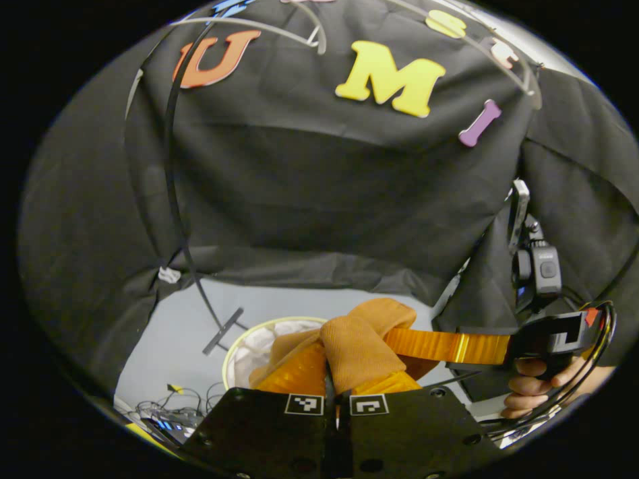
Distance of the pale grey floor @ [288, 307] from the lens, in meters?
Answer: It's about 1.134 m away.
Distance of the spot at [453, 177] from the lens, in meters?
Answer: It's about 0.667 m away.
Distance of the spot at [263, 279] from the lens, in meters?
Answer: It's about 1.167 m away.
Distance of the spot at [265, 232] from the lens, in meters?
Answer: It's about 0.907 m away.
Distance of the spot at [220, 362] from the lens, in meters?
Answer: It's about 0.842 m away.
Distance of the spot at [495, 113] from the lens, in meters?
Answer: It's about 0.454 m away.
